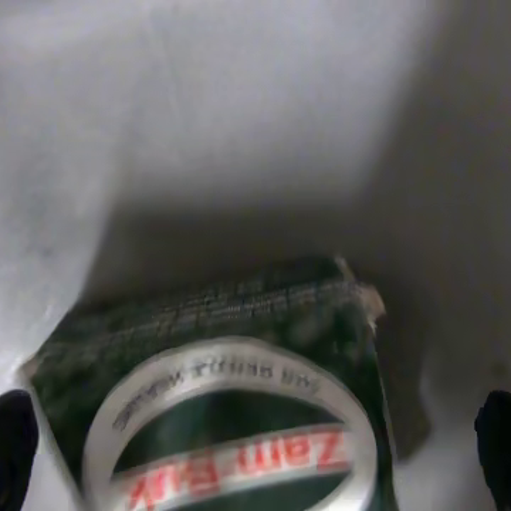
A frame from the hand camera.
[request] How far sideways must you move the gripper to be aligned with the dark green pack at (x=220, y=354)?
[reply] Left: 0.005 m.
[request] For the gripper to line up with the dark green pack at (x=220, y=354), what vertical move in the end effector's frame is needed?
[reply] Up: 0.022 m.
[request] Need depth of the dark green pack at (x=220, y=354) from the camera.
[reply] 0.080 m.
